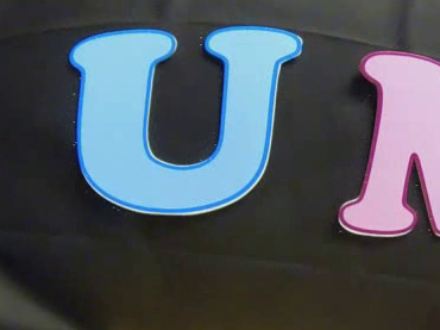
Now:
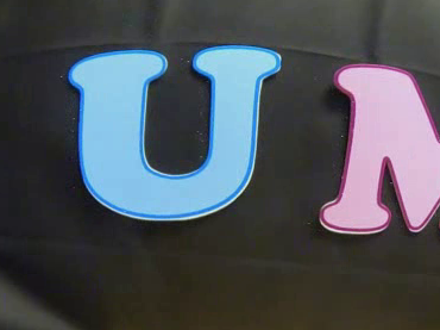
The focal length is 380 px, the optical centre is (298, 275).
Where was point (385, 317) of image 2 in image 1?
[403, 326]
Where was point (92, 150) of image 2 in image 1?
[91, 137]
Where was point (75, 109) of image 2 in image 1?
[75, 91]
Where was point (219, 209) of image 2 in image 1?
[228, 204]
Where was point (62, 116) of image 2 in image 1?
[62, 99]
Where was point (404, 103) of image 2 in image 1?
[436, 95]
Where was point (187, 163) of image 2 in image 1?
[194, 153]
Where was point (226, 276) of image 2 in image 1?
[234, 278]
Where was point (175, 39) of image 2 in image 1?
[186, 19]
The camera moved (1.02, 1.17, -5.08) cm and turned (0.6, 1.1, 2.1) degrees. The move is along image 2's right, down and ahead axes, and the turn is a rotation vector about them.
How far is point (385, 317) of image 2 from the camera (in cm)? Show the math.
Same point in image 1: (403, 326)
Lens distortion: too large to triangulate
Estimated depth ≈ 66.2 cm
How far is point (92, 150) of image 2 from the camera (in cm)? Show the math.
Same point in image 1: (91, 137)
Lens distortion: too large to triangulate
Estimated depth ≈ 49.1 cm
